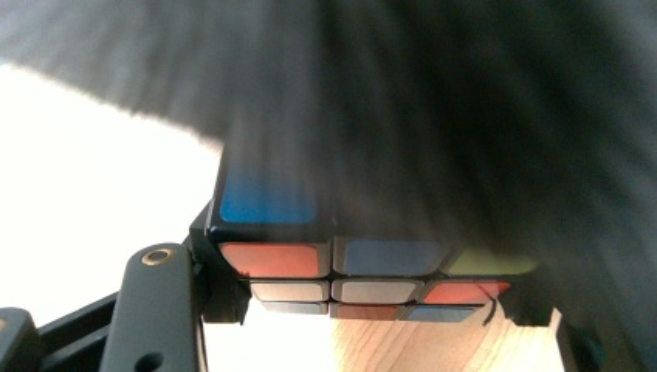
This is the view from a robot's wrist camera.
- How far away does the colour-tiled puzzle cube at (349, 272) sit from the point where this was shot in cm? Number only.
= 7.5
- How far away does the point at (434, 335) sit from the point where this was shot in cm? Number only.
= 13.6
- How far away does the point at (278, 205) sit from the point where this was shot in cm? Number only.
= 6.8
